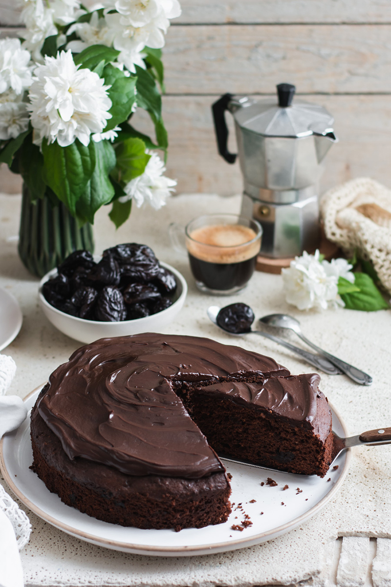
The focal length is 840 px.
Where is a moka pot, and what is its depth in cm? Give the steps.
Location: (279, 165)
Edge pixels: (266, 100), (295, 255)
Size in the image = √((295 - 266)² + (255 - 100)²) = 158 px
Actual size ≈ 15.2 cm
Depth = focal length × actual size / size in the image = 840 × 15.2 / 158 = 80.8 cm
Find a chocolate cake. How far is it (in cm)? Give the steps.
Location: (162, 425)
Edge pixels: (33, 439), (329, 413)
Size in the image = √((329 - 33)² + (439 - 413)²) = 297 px
Actual size ≈ 20.4 cm
Depth = focal length × actual size / size in the image = 840 × 20.4 / 297 = 57.7 cm
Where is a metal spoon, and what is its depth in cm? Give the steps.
Location: (280, 341)
Edge pixels: (206, 310), (340, 372)
Size in the image = √((340 - 206)² + (372 - 310)²) = 148 px
Actual size ≈ 12.2 cm
Depth = focal length × actual size / size in the image = 840 × 12.2 / 148 = 69.2 cm
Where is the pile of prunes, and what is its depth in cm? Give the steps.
Location: (111, 284)
Edge pixels: (42, 288), (176, 281)
Size in the image = √((176 - 42)² + (288 - 281)²) = 134 px
Actual size ≈ 11.3 cm
Depth = focal length × actual size / size in the image = 840 × 11.3 / 134 = 70.8 cm
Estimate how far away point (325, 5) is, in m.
0.94
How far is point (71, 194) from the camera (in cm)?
69.7
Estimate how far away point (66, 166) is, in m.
0.69
